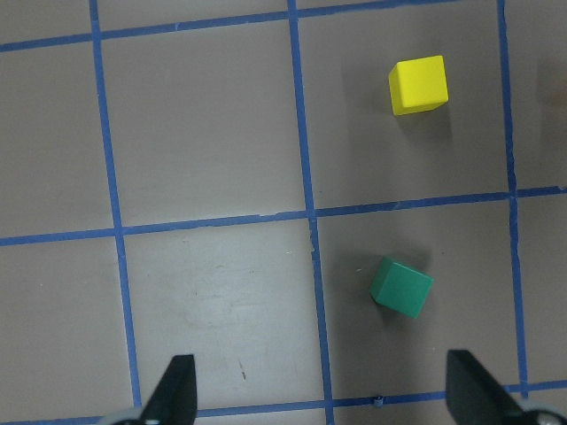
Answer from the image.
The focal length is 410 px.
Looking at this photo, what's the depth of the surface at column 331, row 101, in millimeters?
around 490 mm
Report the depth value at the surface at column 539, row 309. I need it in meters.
around 0.496 m
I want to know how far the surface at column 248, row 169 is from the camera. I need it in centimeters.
around 49.7 cm
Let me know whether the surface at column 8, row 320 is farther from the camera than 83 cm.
no
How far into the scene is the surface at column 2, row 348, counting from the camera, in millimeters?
around 518 mm
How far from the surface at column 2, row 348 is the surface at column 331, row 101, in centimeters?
around 51.5 cm
